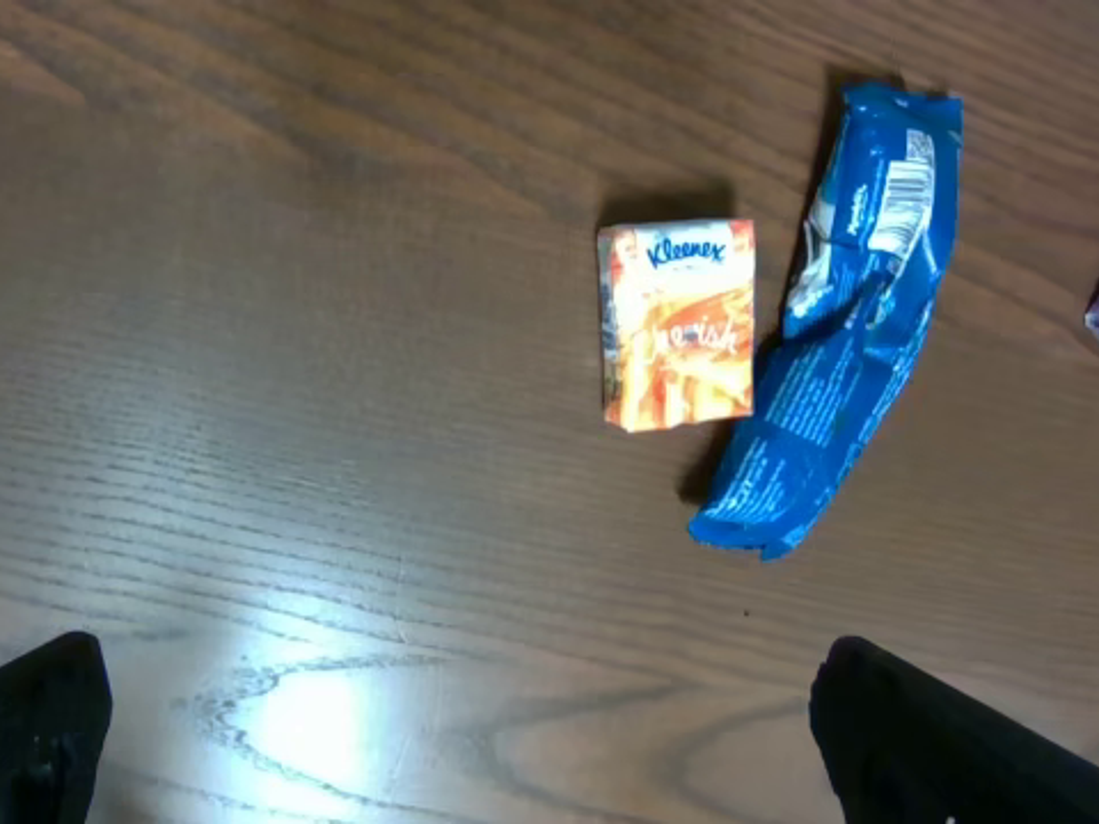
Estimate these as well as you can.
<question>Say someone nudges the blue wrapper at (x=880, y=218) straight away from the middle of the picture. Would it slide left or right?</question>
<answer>right</answer>
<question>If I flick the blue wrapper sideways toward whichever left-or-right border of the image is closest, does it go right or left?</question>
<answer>right</answer>
